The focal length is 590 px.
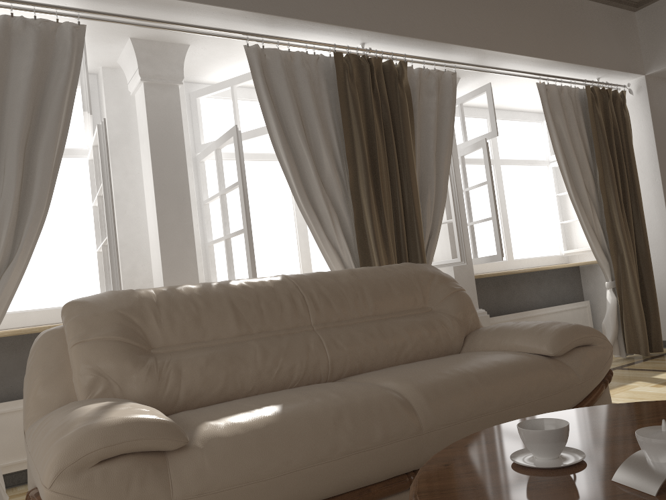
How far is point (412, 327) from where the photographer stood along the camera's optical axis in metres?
2.56

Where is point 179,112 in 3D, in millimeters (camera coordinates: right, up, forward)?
(-879, 787, 3413)

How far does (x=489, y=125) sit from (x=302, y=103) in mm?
2554

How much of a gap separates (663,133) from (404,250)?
2.97 metres

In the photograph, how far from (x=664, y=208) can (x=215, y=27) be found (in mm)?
3905

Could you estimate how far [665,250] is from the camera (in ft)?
16.3

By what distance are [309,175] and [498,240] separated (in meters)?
1.69

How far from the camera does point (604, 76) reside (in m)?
4.94

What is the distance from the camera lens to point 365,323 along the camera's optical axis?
8.21 ft

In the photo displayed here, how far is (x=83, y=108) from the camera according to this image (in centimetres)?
297

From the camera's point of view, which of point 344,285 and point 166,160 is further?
point 166,160

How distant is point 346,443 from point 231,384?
1.85 feet

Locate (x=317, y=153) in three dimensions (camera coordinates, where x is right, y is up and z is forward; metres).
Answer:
(-0.09, 0.56, 3.47)

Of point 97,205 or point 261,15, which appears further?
point 97,205

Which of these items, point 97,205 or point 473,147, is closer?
point 97,205

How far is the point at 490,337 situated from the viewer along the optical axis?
2.58 meters

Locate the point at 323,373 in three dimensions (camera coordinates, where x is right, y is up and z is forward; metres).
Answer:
(-0.04, -0.48, 2.30)

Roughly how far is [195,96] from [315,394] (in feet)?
8.77

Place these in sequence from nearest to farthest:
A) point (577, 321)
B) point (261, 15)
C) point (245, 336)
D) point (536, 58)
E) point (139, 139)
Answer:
1. point (245, 336)
2. point (261, 15)
3. point (139, 139)
4. point (536, 58)
5. point (577, 321)

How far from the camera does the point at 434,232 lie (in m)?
3.83

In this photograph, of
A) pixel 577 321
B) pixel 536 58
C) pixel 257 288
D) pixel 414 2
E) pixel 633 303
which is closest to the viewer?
pixel 257 288

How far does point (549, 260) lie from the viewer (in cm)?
563

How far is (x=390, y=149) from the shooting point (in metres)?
3.65
